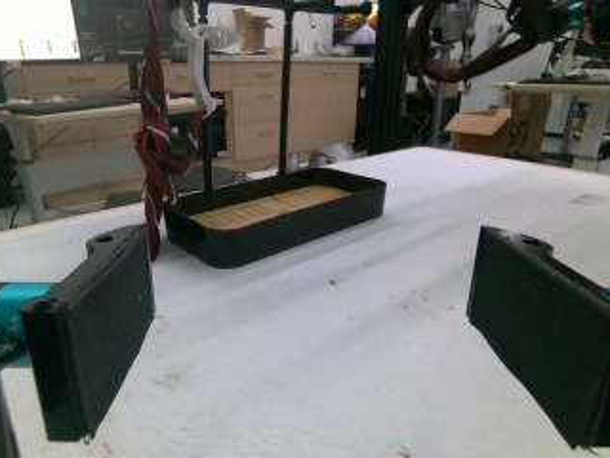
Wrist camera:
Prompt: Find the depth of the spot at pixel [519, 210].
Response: Approximately 43.9 cm

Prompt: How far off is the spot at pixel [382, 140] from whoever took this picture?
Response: Approximately 206.2 cm

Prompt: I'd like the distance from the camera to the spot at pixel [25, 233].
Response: Approximately 34.6 cm

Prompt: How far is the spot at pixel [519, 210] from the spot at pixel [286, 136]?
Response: Approximately 24.9 cm

